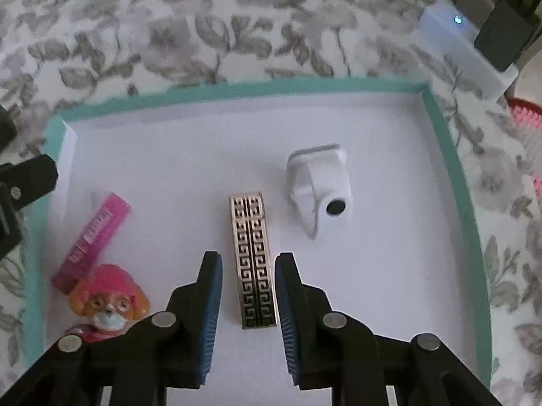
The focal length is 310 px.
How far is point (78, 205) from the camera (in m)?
0.210
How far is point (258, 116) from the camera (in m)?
0.227
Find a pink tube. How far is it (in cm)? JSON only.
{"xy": [113, 211], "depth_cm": 19.4}
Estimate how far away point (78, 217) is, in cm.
20.6
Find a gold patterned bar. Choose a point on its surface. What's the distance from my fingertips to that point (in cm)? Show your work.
Where the fingertips would meet: at (247, 264), depth ≈ 12.9 cm
Gold patterned bar: at (254, 264), depth ≈ 17.1 cm
Forward = object depth − fingertip depth = 17.1 − 12.9 = 4.2 cm
Right of the fingertips ≈ 0.4 cm
Down from the fingertips ≈ 1.2 cm
Straight-line distance = √(forward² + right² + down²) = √(4.2² + 0.4² + 1.2²) = 4.4 cm
